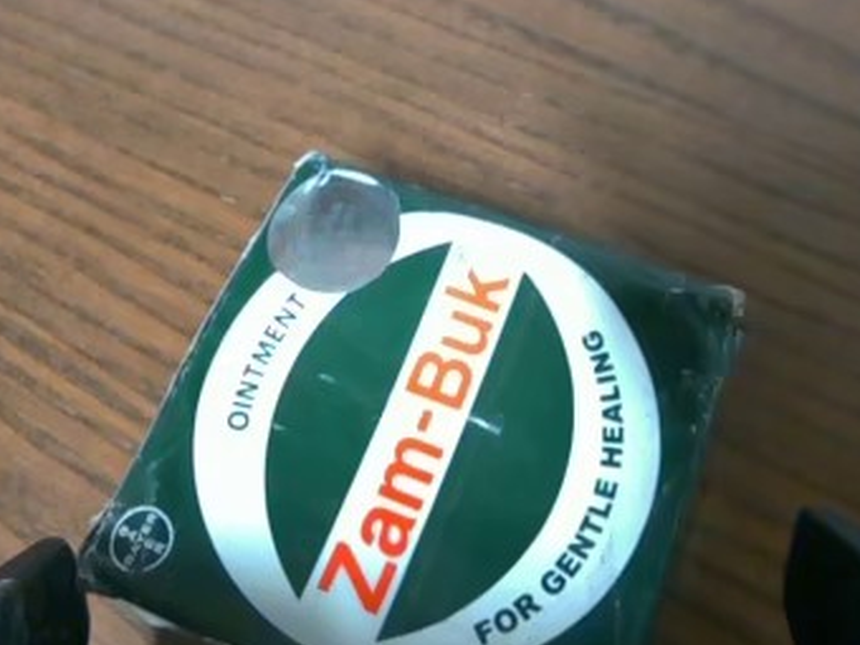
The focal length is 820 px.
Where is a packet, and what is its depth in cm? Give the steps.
Pixel: (390, 517)
Edge pixels: (172, 383), (674, 547)
Size in pixels = √((674 − 172)² + (547 − 383)²) = 528 px
Physical size ≈ 6.1 cm
Depth = focal length × physical size ÷ size in pixels = 820 × 6.1 ÷ 528 = 9.5 cm
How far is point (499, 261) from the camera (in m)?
0.102
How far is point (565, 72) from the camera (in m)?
0.147
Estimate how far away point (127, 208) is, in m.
0.140
